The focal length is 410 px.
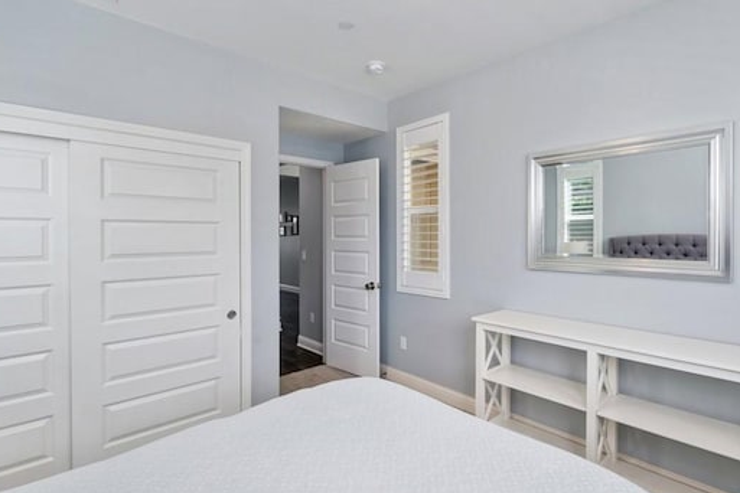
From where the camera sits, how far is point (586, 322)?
2334 mm

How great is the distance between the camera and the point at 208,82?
2.72 meters

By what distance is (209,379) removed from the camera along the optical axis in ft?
8.77

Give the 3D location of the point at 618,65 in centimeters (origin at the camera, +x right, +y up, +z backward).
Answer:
(140, 101, -223)

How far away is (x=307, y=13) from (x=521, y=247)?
191cm

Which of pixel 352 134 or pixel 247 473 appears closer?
pixel 247 473

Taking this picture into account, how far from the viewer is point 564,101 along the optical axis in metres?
2.47

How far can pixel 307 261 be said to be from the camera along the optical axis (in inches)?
196

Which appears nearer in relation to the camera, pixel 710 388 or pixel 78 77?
pixel 710 388

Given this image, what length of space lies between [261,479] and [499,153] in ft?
8.16

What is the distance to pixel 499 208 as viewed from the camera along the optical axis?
9.26 feet

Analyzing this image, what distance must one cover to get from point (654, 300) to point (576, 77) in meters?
1.38

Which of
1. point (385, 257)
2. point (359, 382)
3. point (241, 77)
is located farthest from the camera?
point (385, 257)

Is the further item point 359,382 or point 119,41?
point 119,41

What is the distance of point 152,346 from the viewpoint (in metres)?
2.47

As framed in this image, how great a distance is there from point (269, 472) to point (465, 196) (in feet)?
7.96

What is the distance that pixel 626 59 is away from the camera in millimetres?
2196

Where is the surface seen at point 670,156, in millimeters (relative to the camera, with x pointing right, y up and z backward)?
(1552, 463, -2016)

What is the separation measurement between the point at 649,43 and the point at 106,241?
3.11 metres

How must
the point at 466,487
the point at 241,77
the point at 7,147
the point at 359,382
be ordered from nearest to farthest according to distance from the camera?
the point at 466,487 < the point at 359,382 < the point at 7,147 < the point at 241,77

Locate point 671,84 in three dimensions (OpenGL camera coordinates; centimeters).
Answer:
(156, 84, -203)

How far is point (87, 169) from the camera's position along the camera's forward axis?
7.44 feet

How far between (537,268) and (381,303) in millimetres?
1617
